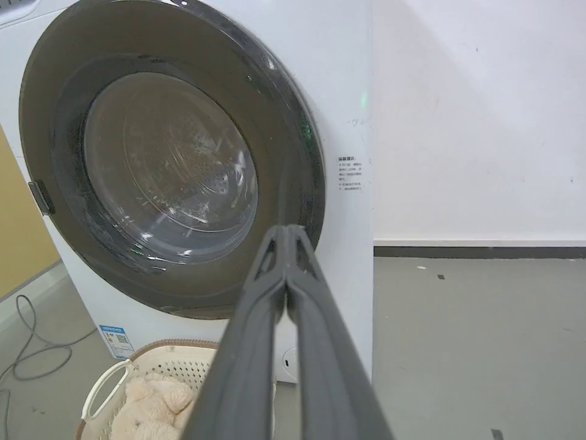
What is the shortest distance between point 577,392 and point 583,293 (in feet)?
1.114

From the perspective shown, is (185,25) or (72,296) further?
(72,296)

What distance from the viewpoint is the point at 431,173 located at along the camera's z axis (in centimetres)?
86.3

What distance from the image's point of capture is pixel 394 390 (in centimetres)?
61.8

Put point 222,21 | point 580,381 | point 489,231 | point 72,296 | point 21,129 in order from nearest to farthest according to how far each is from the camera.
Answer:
point 222,21, point 21,129, point 580,381, point 489,231, point 72,296

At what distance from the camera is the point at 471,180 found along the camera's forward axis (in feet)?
2.787

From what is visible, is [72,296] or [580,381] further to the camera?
[72,296]

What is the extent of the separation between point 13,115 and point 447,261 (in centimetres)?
113.7

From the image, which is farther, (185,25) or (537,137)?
(537,137)

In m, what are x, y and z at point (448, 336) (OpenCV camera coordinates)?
(0.374, 0.280, 0.722)

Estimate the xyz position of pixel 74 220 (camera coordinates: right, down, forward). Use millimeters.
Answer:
(-378, 2, 493)

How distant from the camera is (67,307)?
978mm

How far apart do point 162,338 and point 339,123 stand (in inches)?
22.45

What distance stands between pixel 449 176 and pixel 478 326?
0.402 m

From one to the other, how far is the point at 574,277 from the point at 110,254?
117.7cm

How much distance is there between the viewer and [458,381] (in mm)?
620

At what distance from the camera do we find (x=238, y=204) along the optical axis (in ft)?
1.655

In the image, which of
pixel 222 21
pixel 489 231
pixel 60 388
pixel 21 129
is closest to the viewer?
pixel 222 21

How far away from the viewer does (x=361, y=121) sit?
0.364 metres

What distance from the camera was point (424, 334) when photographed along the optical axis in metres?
0.735

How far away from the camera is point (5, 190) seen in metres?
0.927

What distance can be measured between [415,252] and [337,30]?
2.636ft

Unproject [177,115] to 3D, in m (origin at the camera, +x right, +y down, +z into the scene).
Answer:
(-0.176, -0.160, 0.447)
